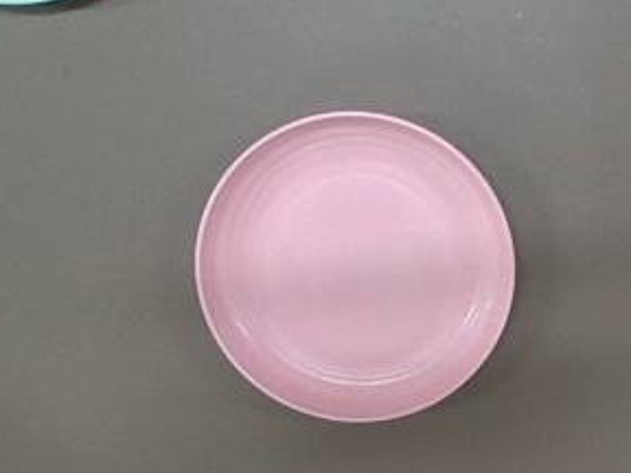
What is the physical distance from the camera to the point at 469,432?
56.6 centimetres

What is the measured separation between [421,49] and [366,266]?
5.57 inches

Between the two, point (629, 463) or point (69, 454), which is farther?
point (69, 454)

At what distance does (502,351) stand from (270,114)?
0.702 feet

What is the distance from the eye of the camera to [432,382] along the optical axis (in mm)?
546

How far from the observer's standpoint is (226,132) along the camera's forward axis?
0.554 meters

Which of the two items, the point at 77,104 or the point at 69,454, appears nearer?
the point at 77,104

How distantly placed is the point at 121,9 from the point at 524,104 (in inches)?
9.95

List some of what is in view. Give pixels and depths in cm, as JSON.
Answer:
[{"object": "pink plate", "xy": [356, 268], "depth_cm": 55.5}]

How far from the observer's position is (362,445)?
1.903 ft

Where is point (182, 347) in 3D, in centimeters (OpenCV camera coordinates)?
(-8.6, 7.4, 58.6)

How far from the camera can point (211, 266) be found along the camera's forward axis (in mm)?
554

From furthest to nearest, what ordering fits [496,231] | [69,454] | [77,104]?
[69,454], [77,104], [496,231]

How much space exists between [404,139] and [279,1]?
0.112 m

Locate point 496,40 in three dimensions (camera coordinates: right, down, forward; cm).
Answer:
(11.1, -12.1, 51.5)

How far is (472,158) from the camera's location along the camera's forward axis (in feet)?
1.745

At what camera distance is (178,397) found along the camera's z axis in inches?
23.36

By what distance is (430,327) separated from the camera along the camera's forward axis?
55.2 centimetres
